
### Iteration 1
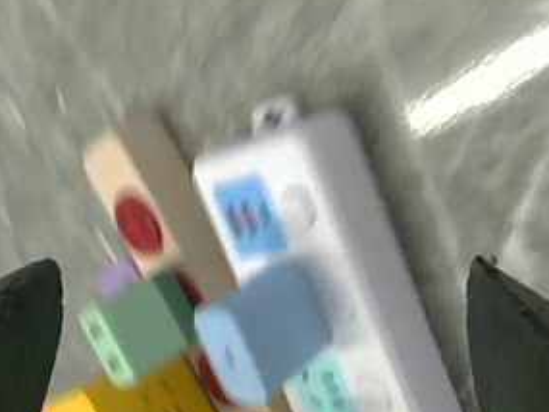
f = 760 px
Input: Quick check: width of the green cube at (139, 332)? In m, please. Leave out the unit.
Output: 0.049
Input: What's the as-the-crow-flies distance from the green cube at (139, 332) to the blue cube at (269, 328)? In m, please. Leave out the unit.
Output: 0.081

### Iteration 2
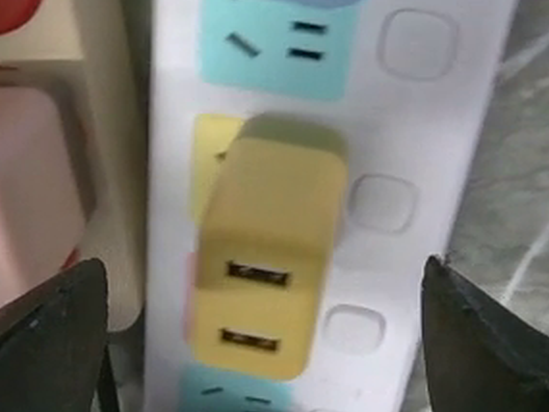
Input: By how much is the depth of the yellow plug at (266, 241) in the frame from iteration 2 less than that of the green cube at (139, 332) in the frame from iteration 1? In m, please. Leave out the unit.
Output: 0.206
